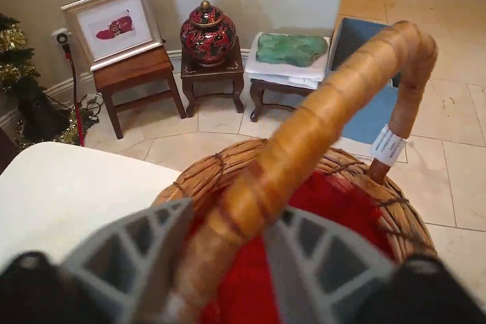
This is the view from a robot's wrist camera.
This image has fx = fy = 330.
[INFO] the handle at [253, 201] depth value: 9 cm
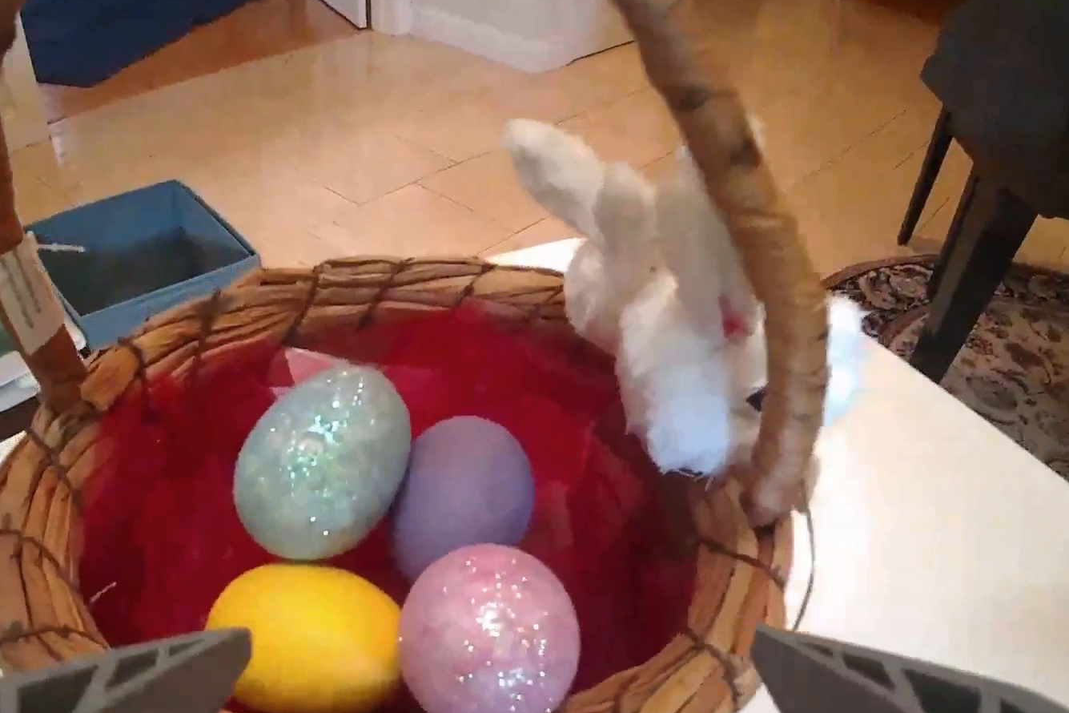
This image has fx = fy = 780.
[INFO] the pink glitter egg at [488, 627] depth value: 17 cm
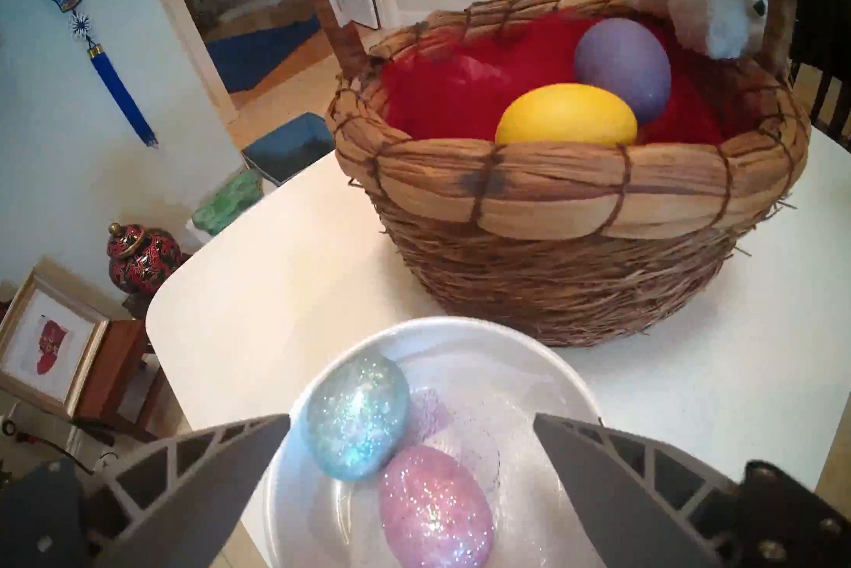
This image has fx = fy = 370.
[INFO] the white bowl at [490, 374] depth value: 18 cm
